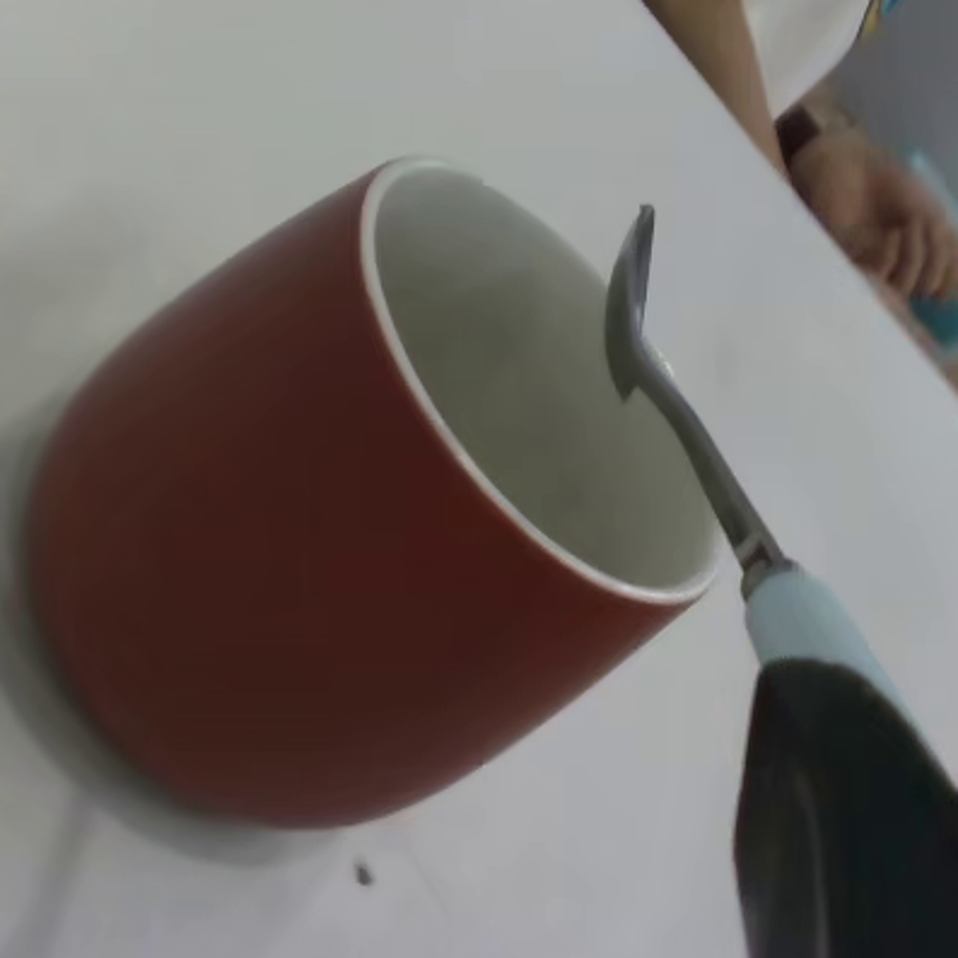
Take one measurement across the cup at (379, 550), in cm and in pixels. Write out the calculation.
Actual span ≈ 8.9 cm
Opposite edges: (200, 281), (509, 745)
Span in the image = √((509 - 200)² + (745 - 281)²) = 557 px
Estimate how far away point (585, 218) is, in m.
0.51
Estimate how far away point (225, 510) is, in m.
0.21
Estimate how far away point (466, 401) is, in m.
0.28
